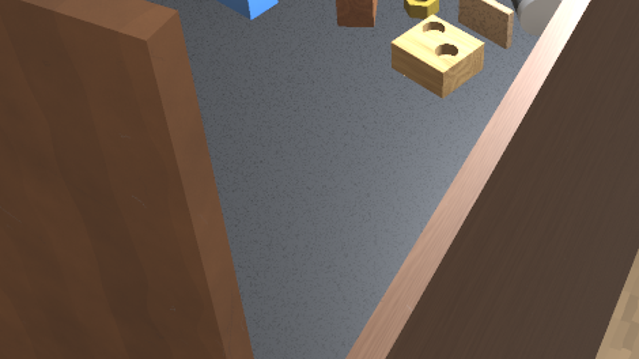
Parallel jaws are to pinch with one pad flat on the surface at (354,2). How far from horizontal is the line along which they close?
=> 1 degree
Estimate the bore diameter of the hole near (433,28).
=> 2.7 cm
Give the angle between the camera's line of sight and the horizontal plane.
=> 47 degrees
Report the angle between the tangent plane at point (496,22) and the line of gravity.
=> 0 degrees
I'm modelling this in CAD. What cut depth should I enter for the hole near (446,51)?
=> 1.6 cm
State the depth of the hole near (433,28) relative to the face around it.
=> 1.3 cm
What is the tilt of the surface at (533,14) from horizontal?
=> 90 degrees
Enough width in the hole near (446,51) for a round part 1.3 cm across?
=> yes
